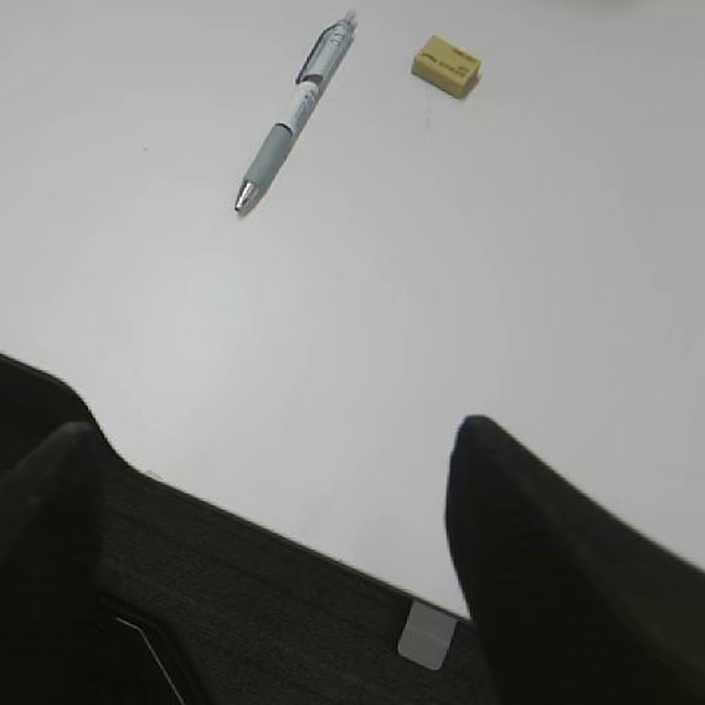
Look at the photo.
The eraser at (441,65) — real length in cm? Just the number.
3.3

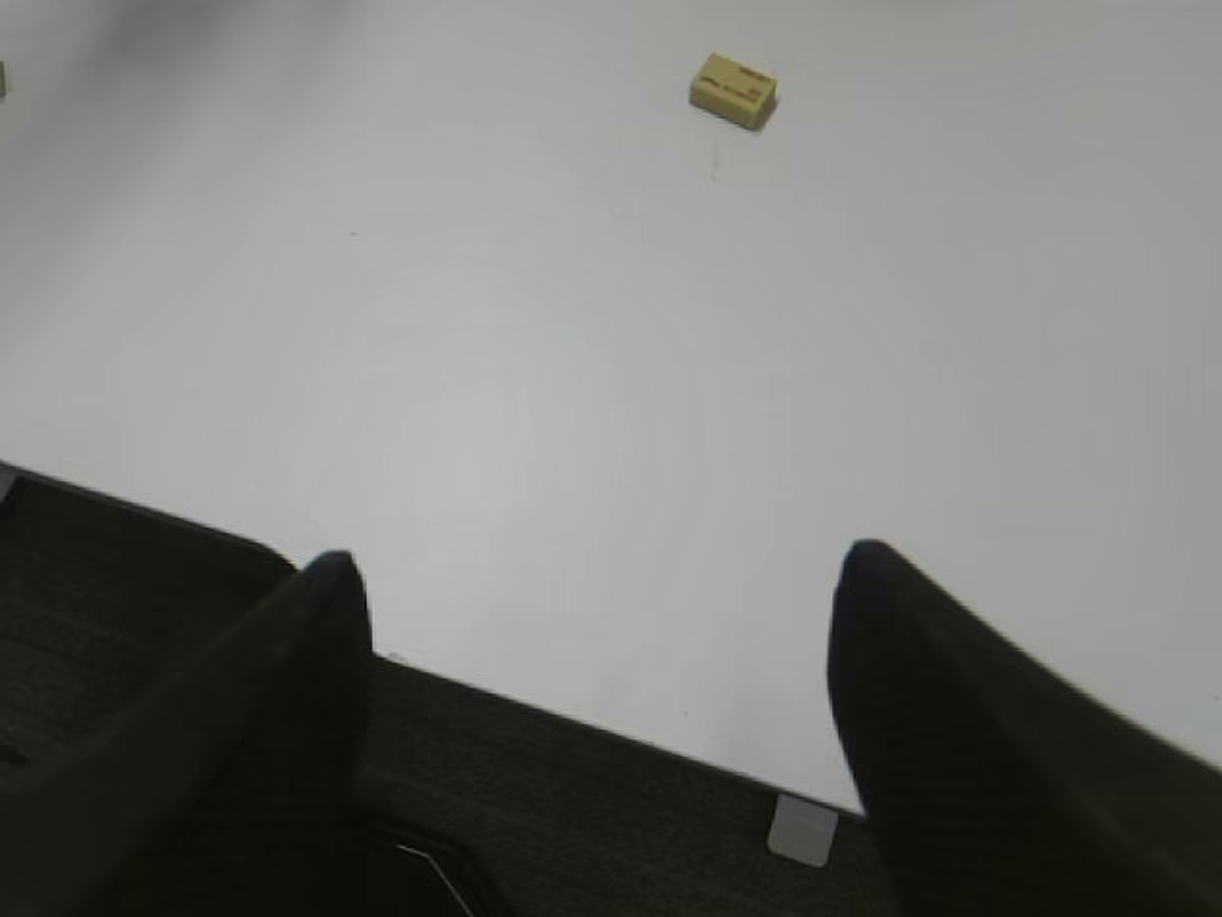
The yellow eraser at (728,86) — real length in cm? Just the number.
3.4

